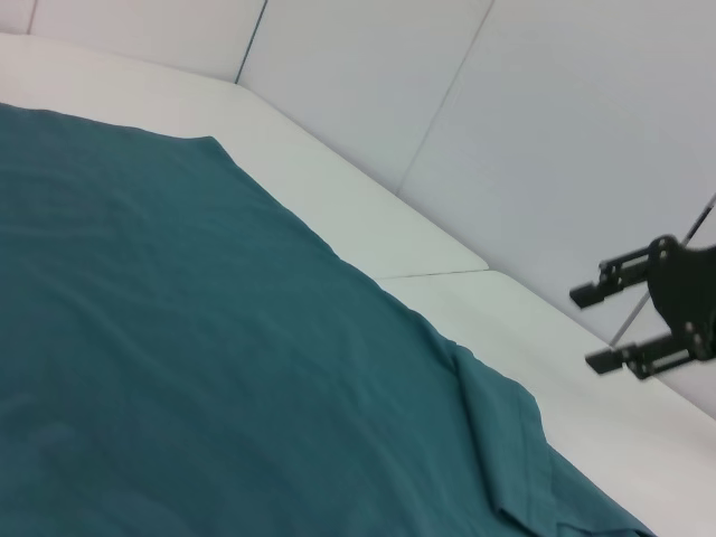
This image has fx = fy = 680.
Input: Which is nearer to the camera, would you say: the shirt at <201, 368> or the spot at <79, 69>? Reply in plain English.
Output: The shirt at <201, 368> is closest.
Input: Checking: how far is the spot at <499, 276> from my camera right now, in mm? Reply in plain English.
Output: Depth: 908 millimetres.
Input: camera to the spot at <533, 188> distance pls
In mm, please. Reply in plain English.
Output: Close to 907 millimetres.
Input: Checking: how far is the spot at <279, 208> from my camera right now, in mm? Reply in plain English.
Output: It's roughly 753 millimetres from the lens.
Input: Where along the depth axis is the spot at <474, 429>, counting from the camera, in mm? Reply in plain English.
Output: Around 517 millimetres.
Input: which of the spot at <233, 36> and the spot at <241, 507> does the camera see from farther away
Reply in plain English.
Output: The spot at <233, 36> is more distant.
